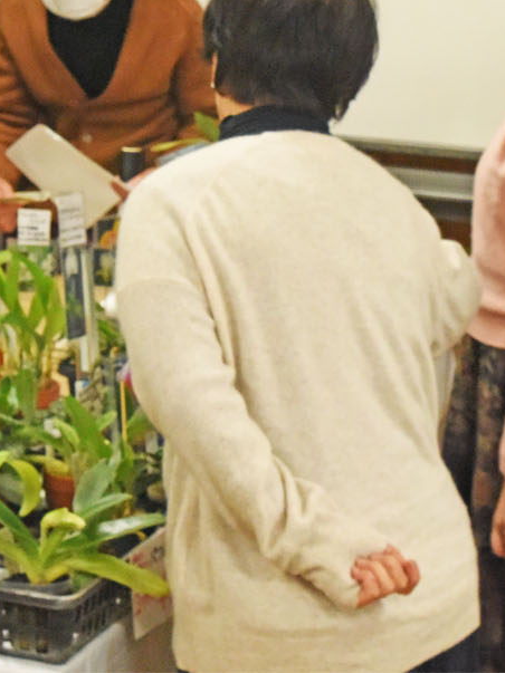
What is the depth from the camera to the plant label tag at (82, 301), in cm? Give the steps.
Opposite edges: (76, 245), (84, 376)
Real size parallel to the image plane ≈ 17.0 cm
Size in the image = sqrt((84 - 76)^2 + (376 - 245)^2) = 131 px
Focal length ≈ 3120 px
Depth = focal length * real size / size in the image = 3120 * 17.0 / 131 = 404.9 cm
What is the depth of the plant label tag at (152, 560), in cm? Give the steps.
Opposite edges: (165, 528), (134, 639)
Real size parallel to the image plane ≈ 13.8 cm
Size in the image = sqrt((165 - 134)^2 + (639 - 528)^2) = 115 px
Depth = focal length * real size / size in the image = 3120 * 13.8 / 115 = 374.4 cm
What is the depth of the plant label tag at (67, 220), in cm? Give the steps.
Opposite edges: (67, 193), (73, 247)
Real size parallel to the image plane ≈ 7.4 cm
Size in the image = sqrt((73 - 67)^2 + (247 - 193)^2) = 54 px
Depth = focal length * real size / size in the image = 3120 * 7.4 / 54 = 427.6 cm
